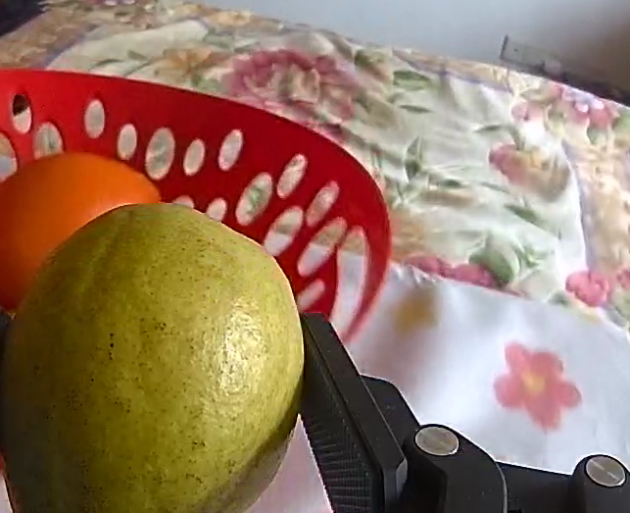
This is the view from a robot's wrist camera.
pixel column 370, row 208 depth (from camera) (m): 0.235
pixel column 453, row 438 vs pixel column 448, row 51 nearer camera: pixel column 453, row 438
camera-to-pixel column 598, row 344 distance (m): 0.337
